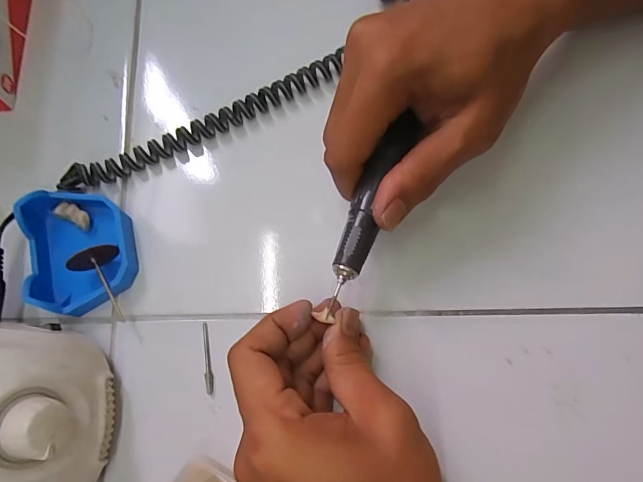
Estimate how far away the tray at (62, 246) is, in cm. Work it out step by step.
Edge pixels: (15, 221), (132, 221)
True size ≈ 7.5 cm
Size in pixels = 132 - 15 = 117 px
Focal length ≈ 400 px
Distance from the camera = focal length × true size / size in pixels = 400 × 7.5 / 117 = 25.6 cm
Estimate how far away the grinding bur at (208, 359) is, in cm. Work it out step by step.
Edge pixels: (204, 321), (210, 397)
True size ≈ 4.7 cm
Size in pixels = √((210 - 204)² + (397 - 321)²) = 76 px
Distance from the camera = focal length × true size / size in pixels = 400 × 4.7 / 76 = 24.7 cm
